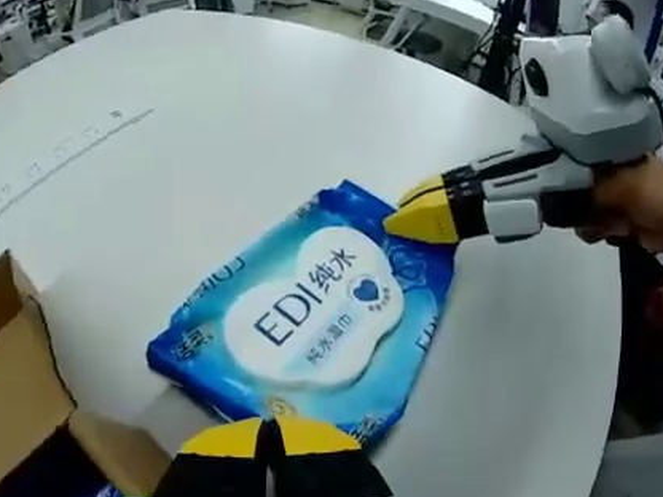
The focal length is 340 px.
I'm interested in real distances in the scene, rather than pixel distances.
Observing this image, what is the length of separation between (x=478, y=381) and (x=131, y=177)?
324mm

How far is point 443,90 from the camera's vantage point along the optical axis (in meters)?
0.47

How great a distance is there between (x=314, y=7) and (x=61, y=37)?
347.0 centimetres

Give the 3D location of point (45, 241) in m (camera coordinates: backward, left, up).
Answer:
(-0.205, 0.234, 0.010)

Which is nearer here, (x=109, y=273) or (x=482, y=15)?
(x=109, y=273)

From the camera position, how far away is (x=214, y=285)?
0.17m

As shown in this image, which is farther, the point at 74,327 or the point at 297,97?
the point at 297,97

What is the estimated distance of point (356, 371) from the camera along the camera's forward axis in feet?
0.52

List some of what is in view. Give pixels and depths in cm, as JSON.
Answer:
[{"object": "table", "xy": [228, 128], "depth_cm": 32.1}]

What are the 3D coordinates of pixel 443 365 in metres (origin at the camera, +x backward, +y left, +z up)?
(-0.199, -0.074, -0.073)

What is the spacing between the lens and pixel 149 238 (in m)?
0.22

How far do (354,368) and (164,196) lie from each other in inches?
7.98

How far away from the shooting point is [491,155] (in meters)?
0.20

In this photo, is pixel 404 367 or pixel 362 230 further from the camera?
pixel 362 230

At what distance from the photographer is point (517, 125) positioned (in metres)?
0.45

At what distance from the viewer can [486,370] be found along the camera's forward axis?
0.20 meters

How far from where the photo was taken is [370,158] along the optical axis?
0.32 meters

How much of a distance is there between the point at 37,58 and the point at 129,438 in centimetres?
294.0
